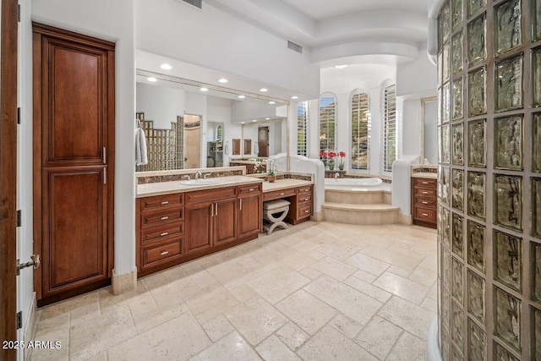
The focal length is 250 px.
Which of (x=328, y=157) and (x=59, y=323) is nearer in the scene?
(x=59, y=323)

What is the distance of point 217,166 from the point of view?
391cm

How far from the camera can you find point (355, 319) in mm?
1983

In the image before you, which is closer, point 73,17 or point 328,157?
point 73,17

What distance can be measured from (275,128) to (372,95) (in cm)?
313

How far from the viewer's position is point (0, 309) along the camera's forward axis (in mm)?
848

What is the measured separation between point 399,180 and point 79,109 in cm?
475

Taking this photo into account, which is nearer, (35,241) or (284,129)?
(35,241)

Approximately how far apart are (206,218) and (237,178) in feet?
3.03

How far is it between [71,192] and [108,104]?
0.83 m

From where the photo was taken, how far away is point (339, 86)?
6859 mm

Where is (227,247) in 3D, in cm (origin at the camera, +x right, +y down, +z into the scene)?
(-58, 91, 343)

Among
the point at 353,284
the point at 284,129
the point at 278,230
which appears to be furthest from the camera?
the point at 284,129

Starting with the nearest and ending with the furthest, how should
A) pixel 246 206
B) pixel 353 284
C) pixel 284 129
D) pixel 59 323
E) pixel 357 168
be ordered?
pixel 59 323 → pixel 353 284 → pixel 246 206 → pixel 284 129 → pixel 357 168

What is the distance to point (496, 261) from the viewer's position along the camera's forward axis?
0.93m

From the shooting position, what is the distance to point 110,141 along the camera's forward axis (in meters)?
2.30

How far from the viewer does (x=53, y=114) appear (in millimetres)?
2043

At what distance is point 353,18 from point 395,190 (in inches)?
119

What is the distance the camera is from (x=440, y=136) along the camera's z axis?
4.35 ft

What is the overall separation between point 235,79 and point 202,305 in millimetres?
2878

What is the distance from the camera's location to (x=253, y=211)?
3.68 meters

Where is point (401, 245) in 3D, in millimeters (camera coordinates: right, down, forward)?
(1865, 930, 3590)

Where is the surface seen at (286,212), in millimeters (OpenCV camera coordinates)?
(265, 545, 4262)
